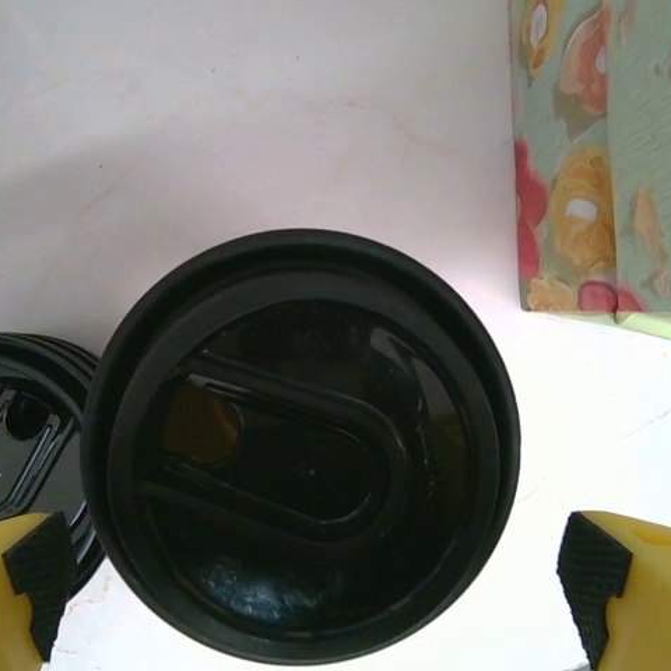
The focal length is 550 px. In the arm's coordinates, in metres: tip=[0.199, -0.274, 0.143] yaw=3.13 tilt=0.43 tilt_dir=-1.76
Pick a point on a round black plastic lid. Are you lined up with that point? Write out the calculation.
Round black plastic lid: pixel (301, 439)
Spot straight below the gripper: (310, 525)
Offset right in the picture ≈ -0.002 m
Offset up in the picture ≈ 0.016 m
Picture right, in the arm's axes = (cos(yaw), sin(yaw)) = (cos(3.13), sin(3.13)) = (-1.000, 0.012)
Picture up, in the arm's axes = (-sin(yaw), cos(yaw)) = (-0.012, -1.000)
Move = offset right × picture right + offset up × picture up = -0.002 × (-1.000, 0.012) + 0.016 × (-0.012, -1.000) = (0.002, -0.016) m
Goal = tip + move = (0.199, -0.274) + (0.002, -0.016) = (0.201, -0.290) m
Length of the move = √(0.002² + (-0.016)²) = 0.016 m
Lined up (within 0.02 m)? 0.016 < 0.02, so yes
